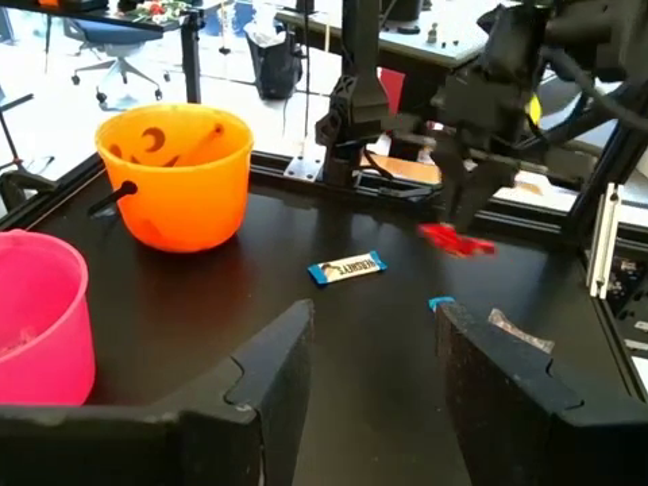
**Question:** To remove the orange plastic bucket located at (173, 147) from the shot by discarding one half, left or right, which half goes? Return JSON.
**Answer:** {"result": "left"}

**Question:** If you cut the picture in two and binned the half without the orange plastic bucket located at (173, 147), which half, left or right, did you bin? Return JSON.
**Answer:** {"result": "right"}

